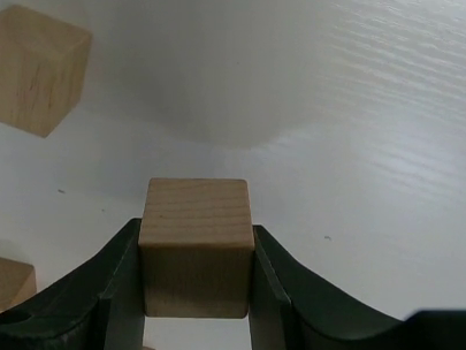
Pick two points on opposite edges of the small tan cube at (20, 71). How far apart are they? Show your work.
Physical size: about 3.9 cm
Endpoints: (2, 121), (41, 14)
Size in pixels = sqrt((41 - 2)^2 + (121 - 14)^2) = 114 px
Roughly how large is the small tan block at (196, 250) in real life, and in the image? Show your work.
Physical size: about 4.0 cm
Endpoints: (196, 180), (196, 317)
Size in pixels = 317 - 180 = 137 px
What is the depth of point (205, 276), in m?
0.12
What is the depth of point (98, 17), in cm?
15.5
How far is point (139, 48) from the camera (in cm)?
15.9
